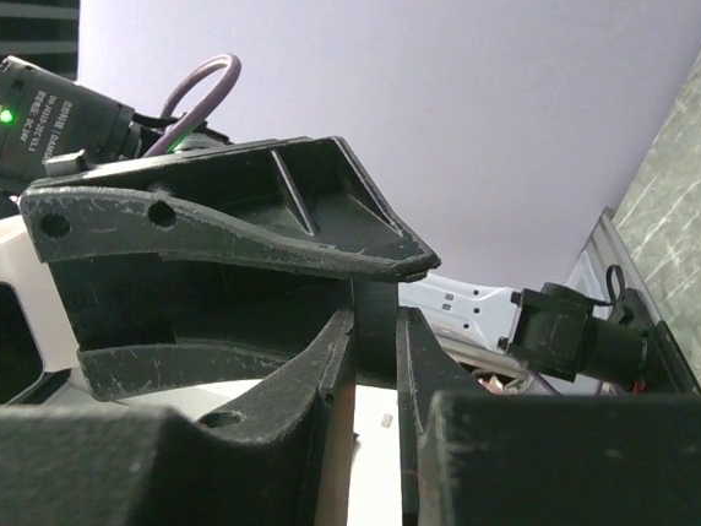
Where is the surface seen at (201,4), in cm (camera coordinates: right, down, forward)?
(-20.3, -35.7, 74.4)

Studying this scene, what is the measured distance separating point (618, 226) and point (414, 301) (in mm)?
359

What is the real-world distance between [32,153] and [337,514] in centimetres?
21.0

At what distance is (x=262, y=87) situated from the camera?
785 mm

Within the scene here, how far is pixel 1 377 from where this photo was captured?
0.20 metres

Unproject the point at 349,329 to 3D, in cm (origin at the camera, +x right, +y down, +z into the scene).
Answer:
(0.0, 1.5, 12.2)

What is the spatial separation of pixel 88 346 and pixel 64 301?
1.7cm

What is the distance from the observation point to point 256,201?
0.18 metres

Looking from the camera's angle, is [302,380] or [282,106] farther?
[282,106]

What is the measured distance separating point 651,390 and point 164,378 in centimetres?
47.3

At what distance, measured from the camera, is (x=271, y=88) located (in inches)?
30.84

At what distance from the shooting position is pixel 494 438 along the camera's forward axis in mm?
32

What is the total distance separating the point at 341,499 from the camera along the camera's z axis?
0.10 meters

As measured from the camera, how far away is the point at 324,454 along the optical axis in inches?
3.03

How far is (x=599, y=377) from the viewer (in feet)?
1.70

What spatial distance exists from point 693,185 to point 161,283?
0.56 m

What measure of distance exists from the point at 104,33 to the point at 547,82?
0.64m

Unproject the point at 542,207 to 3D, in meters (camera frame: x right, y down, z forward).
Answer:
(0.290, -0.083, 0.776)

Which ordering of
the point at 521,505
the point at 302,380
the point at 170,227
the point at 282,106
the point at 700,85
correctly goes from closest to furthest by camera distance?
the point at 521,505 → the point at 302,380 → the point at 170,227 → the point at 700,85 → the point at 282,106

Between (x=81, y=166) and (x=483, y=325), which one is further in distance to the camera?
(x=483, y=325)

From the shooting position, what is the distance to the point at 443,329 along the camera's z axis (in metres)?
0.54

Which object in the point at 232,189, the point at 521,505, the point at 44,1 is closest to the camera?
the point at 521,505

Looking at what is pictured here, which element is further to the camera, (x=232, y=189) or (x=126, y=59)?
(x=126, y=59)
